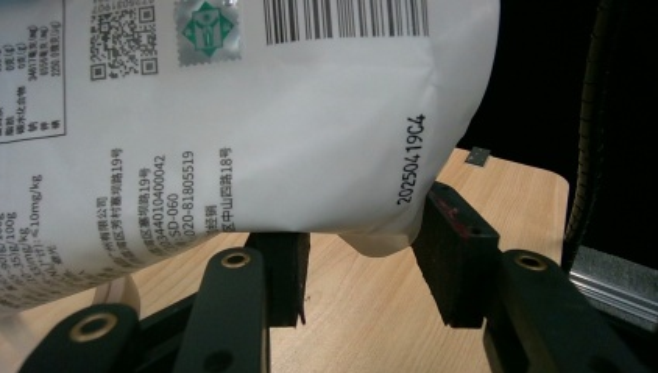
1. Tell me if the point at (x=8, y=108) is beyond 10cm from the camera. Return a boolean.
false
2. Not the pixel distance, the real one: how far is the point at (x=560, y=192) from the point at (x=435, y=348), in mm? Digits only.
235
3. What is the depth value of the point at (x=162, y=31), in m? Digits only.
0.065
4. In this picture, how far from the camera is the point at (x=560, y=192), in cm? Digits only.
33.2
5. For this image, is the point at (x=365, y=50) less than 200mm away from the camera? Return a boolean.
true
